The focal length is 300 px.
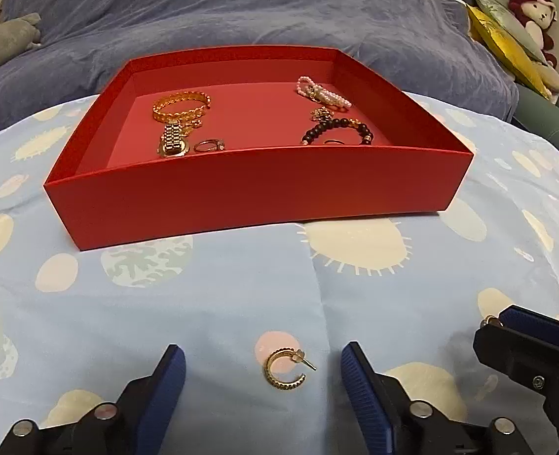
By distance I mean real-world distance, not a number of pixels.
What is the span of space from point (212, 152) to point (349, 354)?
0.330ft

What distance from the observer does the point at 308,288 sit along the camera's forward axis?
5.67 inches

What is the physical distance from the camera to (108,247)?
0.151 m

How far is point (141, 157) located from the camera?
21.2cm

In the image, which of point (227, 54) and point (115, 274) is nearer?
point (115, 274)

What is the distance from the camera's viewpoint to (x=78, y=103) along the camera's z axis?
0.971ft

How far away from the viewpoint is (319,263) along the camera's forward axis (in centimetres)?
15.5

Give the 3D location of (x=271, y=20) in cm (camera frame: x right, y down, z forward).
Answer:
(-1.4, -58.5, 71.8)

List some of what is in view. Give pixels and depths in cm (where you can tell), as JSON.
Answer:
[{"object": "gold hoop earring", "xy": [286, 370]}, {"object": "dark bead bracelet", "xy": [338, 130]}, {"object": "blue-covered sofa", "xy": [244, 7]}, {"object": "watch", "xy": [171, 141], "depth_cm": 20.1}, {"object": "red tray", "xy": [264, 192], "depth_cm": 15.1}, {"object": "ring", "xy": [209, 145]}]

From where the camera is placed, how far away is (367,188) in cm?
16.4

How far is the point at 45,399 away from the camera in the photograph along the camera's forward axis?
0.287 ft

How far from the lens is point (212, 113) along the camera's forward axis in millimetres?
269

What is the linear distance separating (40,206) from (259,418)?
200mm

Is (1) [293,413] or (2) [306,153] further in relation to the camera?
(2) [306,153]

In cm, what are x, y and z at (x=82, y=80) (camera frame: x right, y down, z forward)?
(-48.9, -40.1, 59.9)

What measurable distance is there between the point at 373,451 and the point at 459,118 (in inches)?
17.06

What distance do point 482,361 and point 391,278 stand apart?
0.066 meters

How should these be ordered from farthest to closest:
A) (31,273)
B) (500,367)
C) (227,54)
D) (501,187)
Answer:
1. (227,54)
2. (501,187)
3. (31,273)
4. (500,367)
